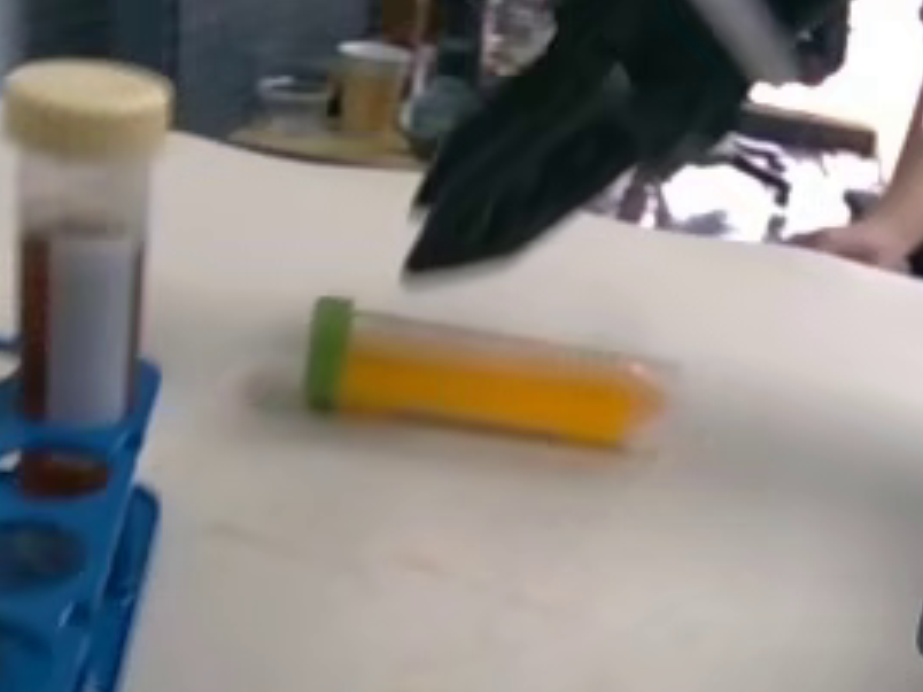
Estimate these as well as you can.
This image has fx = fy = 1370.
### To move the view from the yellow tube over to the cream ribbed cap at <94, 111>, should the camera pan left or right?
Left

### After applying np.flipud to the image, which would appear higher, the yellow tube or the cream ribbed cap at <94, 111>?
The yellow tube

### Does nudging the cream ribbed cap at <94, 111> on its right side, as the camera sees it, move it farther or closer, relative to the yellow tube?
Farther

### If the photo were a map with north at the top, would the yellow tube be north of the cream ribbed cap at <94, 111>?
No

